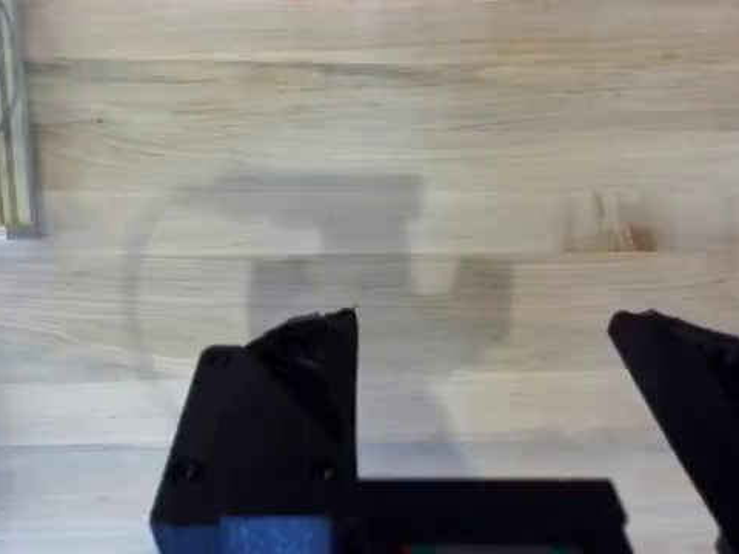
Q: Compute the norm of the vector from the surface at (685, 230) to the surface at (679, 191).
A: 3 cm.
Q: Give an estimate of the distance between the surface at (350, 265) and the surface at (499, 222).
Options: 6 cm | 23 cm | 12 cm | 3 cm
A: 12 cm
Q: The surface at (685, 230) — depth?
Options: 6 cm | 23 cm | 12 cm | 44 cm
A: 44 cm
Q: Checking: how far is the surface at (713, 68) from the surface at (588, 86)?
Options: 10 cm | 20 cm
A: 10 cm
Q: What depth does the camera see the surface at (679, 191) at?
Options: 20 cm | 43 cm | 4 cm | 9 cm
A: 43 cm
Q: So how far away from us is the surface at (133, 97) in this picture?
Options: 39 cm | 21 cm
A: 39 cm
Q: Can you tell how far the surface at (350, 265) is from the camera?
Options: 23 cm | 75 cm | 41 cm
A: 41 cm
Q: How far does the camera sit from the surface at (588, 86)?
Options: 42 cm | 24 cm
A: 42 cm
